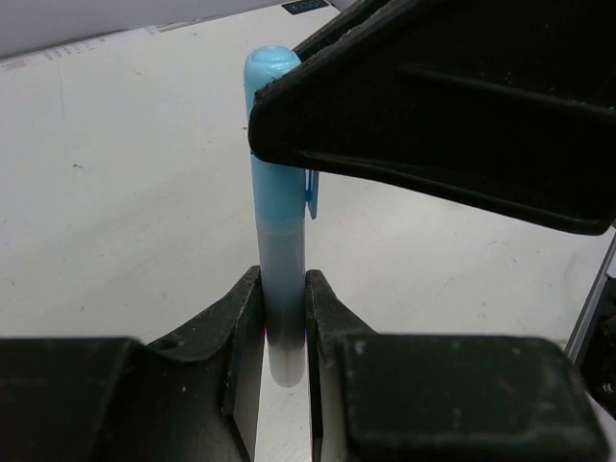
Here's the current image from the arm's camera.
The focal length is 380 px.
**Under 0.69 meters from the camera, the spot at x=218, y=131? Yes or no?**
yes

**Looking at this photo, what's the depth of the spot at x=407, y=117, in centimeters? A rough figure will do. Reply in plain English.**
From where the picture was taken, the spot at x=407, y=117 is about 8 centimeters away.

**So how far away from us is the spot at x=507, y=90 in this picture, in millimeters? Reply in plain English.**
Relative to the camera, the spot at x=507, y=90 sits at a depth of 76 millimeters.

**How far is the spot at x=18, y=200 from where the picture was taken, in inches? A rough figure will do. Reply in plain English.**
From the viewpoint of this photo, the spot at x=18, y=200 is 15 inches away.

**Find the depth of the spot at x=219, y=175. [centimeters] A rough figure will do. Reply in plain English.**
In this image, the depth of the spot at x=219, y=175 is roughly 45 centimeters.

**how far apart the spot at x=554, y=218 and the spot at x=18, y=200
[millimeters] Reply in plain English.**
Straight-line distance, the spot at x=554, y=218 to the spot at x=18, y=200: 441 millimeters.

